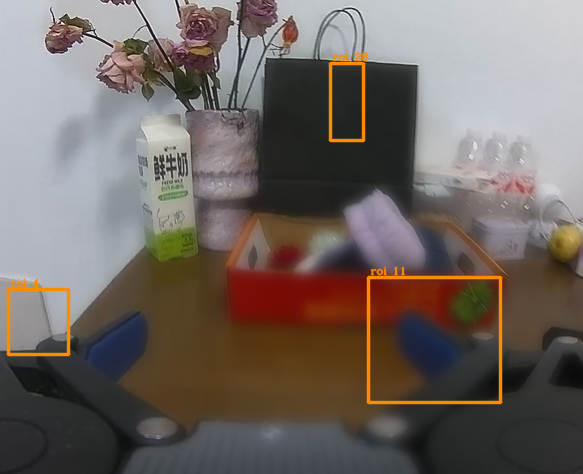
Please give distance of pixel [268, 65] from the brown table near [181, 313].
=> 15.9 inches
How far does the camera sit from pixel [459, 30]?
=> 25.6 inches
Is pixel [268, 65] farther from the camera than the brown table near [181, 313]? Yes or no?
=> Yes
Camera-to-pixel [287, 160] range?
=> 24.9 inches
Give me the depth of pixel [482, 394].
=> 3.1 inches
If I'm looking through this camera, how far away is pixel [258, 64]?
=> 26.6 inches
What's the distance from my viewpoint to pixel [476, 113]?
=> 27.7 inches
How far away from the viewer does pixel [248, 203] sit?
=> 26.2 inches
